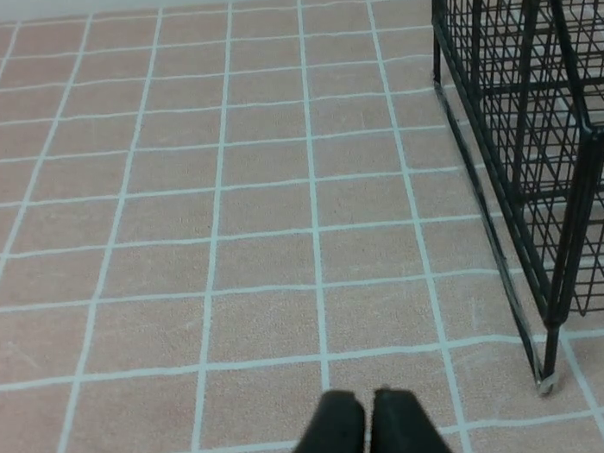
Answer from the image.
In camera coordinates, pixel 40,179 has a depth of 16.3 inches.
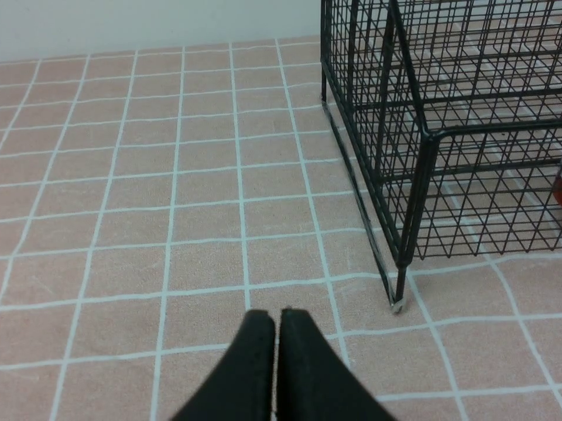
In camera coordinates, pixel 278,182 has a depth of 14.9 inches.
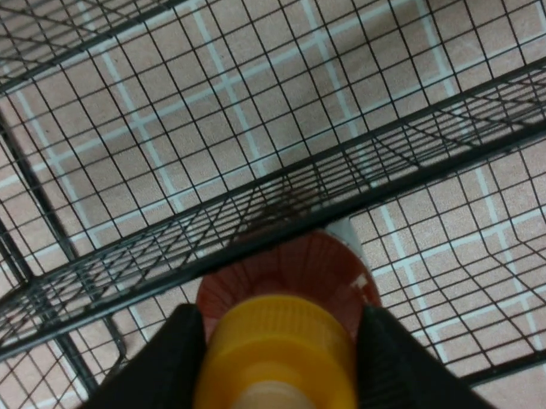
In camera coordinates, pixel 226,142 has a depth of 10.2 inches.
